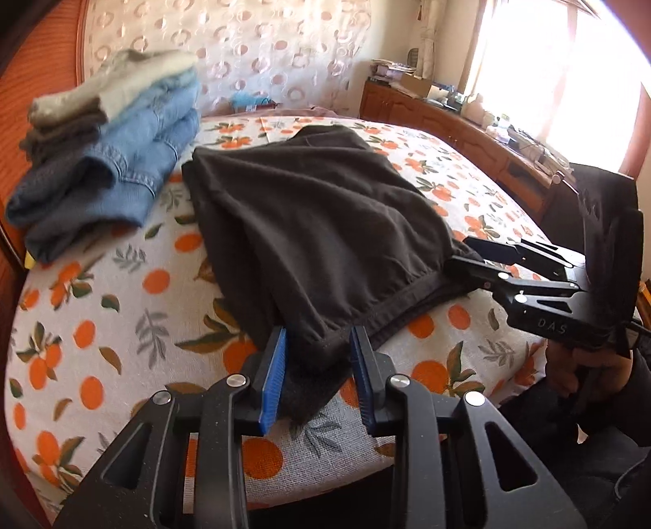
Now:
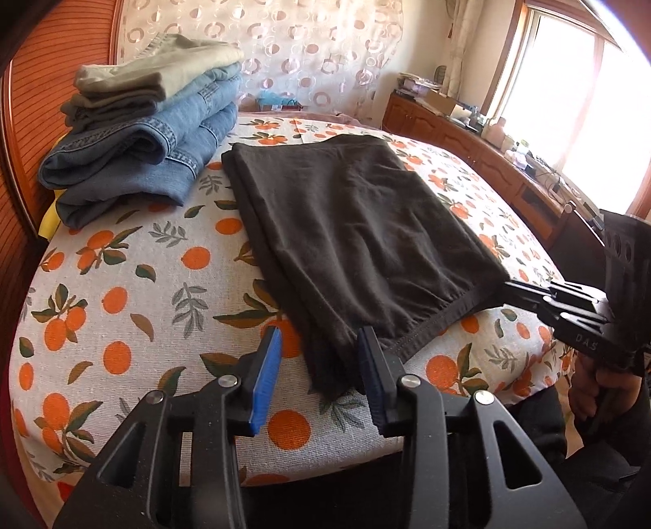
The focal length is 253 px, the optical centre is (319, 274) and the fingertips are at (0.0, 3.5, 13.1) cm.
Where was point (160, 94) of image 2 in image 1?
[102, 117]
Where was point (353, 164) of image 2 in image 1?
[319, 157]
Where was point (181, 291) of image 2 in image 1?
[143, 319]
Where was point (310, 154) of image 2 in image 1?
[274, 152]
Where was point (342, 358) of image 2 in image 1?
[314, 372]
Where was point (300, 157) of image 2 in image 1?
[264, 156]
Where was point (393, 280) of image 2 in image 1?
[370, 274]
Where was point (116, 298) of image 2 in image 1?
[86, 332]
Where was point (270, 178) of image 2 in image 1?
[233, 182]
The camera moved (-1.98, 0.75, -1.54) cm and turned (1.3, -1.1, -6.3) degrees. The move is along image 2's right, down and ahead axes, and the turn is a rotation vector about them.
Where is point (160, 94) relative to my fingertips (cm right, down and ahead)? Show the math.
Same point in image 1: (102, 117)
Lens distortion: too large to triangulate
Estimated depth ≈ 11.4 cm
Right of the camera ≈ -11.0 cm
Down from the camera ≈ -12.4 cm
Offset = (right, down, depth) − fingertips = (-11.0, -12.4, 11.4) − (0.0, 3.5, 13.1) = (-11.0, -15.9, -1.7) cm
Between the fingers? no
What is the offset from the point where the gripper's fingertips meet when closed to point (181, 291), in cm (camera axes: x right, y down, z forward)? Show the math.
Same point in image 1: (143, 319)
Lens distortion: too large to triangulate
Estimated depth ≈ 13.9 cm
Right of the camera ≈ -8.5 cm
Down from the camera ≈ 1.1 cm
Offset = (right, down, depth) − fingertips = (-8.5, 1.1, 13.9) − (0.0, 3.5, 13.1) = (-8.5, -2.4, 0.8) cm
Between the fingers? no
